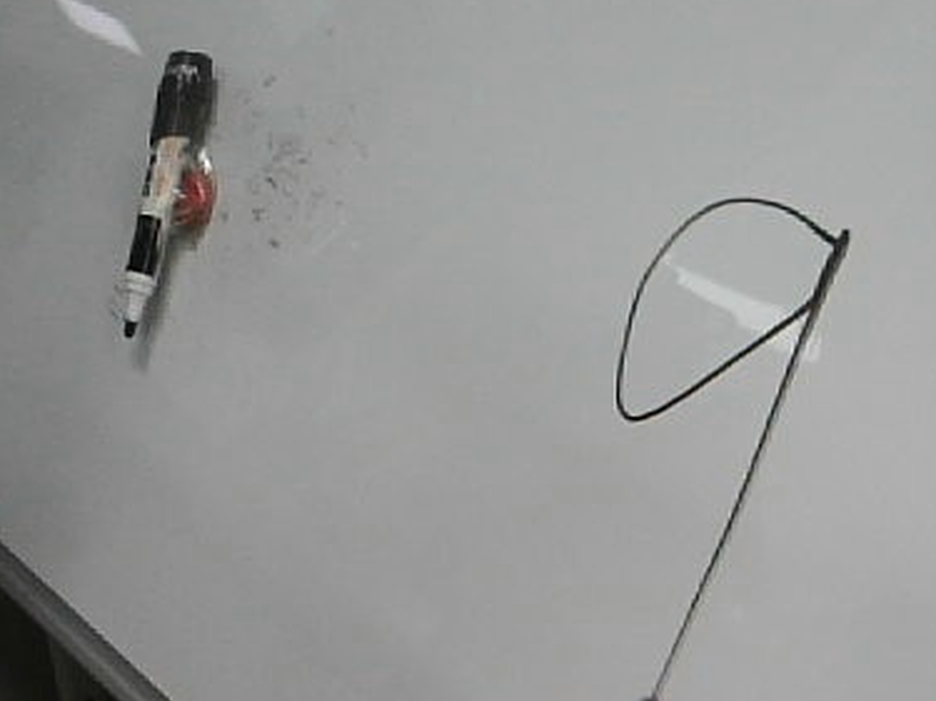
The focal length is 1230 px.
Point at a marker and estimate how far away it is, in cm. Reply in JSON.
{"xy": [185, 83], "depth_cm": 58.1}
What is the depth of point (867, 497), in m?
0.419
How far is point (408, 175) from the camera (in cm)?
53.9
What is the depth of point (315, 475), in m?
0.555
